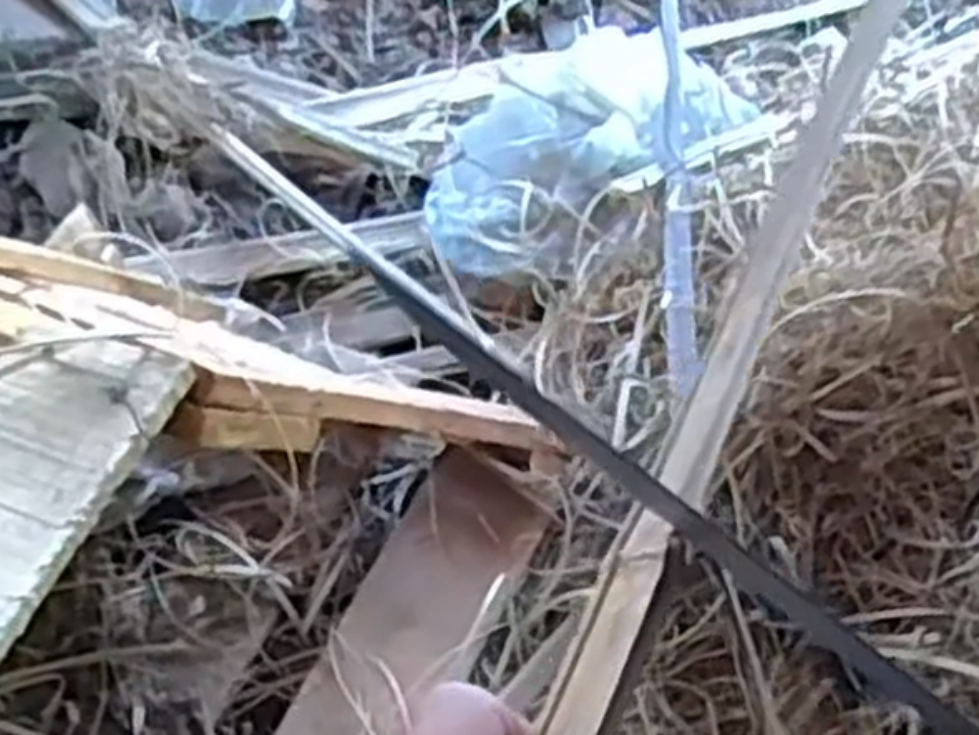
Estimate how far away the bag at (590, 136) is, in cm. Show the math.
Edge pixels: (441, 260), (691, 57)
Physical span ~ 22.0 cm
Span in the image = sqrt((691 - 441)**2 + (260 - 57)**2) = 322 px
Focal length ~ 1300 px
Distance from the camera = focal length * physical span / span in the image = 1300 * 22.0 / 322 = 88.8 cm
